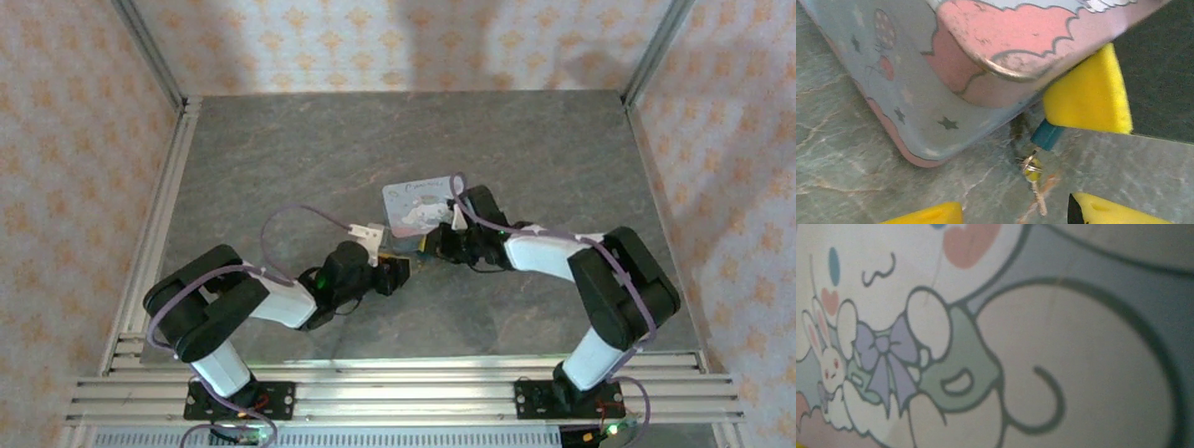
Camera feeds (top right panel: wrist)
the smooth cartoon lid seen at (x=1001, y=25) distance from fingertips: 61 millimetres
